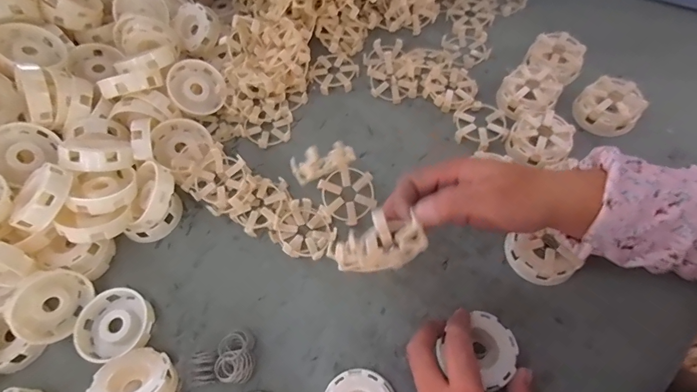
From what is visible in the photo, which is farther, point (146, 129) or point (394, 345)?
point (146, 129)

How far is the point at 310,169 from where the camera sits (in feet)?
1.326

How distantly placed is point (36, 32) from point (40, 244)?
0.862 feet

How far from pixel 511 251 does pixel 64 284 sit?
43.6 centimetres

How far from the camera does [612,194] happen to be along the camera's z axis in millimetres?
298

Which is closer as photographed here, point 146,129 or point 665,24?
point 146,129

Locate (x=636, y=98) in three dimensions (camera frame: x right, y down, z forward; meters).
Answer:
(0.324, -0.110, 0.447)

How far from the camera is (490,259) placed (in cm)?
40.0

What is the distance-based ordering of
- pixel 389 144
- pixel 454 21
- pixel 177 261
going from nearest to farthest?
pixel 177 261
pixel 389 144
pixel 454 21

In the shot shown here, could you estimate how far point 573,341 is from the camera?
1.180ft

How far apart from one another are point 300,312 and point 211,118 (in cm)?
27.4

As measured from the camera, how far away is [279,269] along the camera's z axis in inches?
16.05

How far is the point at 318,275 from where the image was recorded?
0.401m

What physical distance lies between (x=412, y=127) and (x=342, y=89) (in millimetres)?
106

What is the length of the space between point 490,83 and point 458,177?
254 millimetres

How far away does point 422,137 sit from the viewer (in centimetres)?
47.6

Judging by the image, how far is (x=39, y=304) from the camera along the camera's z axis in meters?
0.366

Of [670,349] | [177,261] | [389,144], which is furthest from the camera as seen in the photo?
[389,144]

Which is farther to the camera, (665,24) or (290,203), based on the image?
(665,24)

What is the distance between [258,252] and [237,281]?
0.121ft

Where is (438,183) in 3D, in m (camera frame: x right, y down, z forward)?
(0.072, -0.010, 0.317)

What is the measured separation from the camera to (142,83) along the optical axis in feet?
1.456

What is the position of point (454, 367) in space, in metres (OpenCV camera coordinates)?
(0.081, 0.131, 0.304)
